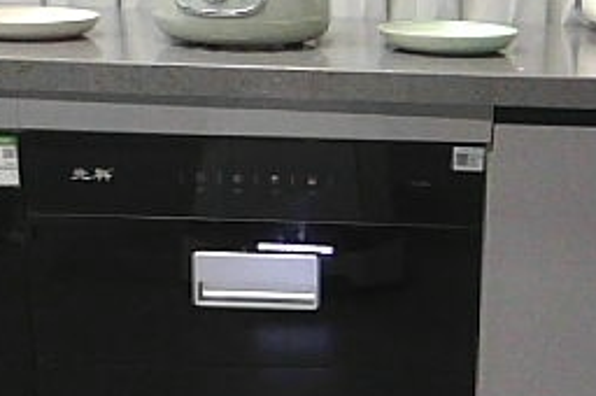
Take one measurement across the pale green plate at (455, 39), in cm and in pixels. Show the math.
Actual size ~ 17.6 cm
Endpoints: (385, 39), (513, 39)
Size in pixels = 513 - 385 = 128 px
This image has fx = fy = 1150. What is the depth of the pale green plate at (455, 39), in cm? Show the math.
Distance = focal length * actual size / size in pixels = 1150 * 17.6 / 128 = 158.1 cm
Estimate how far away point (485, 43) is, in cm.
156.1
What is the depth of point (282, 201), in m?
1.49
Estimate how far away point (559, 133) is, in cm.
144.9
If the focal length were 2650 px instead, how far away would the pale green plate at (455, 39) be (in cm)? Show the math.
Distance = focal length * actual size / size in pixels = 2650 * 17.6 / 128 = 364.4 cm
